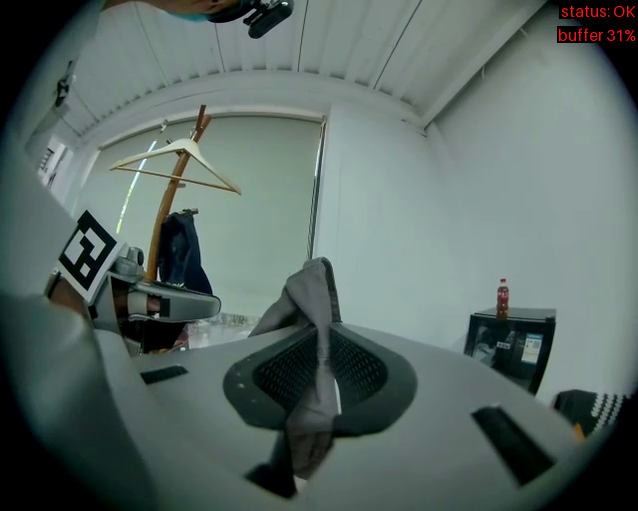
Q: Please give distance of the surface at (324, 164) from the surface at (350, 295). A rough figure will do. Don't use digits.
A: seventy-nine centimetres
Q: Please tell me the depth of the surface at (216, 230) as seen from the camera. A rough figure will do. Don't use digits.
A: eighty-six centimetres
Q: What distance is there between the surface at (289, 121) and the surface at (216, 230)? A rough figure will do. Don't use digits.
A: one hundred fifteen centimetres
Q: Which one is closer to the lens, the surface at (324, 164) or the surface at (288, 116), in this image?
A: the surface at (324, 164)
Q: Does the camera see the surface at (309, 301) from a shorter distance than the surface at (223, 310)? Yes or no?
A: yes
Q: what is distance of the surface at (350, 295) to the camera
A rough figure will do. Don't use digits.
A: seventy-two centimetres
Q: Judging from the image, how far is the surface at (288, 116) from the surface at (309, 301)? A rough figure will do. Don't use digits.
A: one hundred sixty-five centimetres
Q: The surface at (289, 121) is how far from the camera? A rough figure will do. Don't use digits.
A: one hundred twelve centimetres
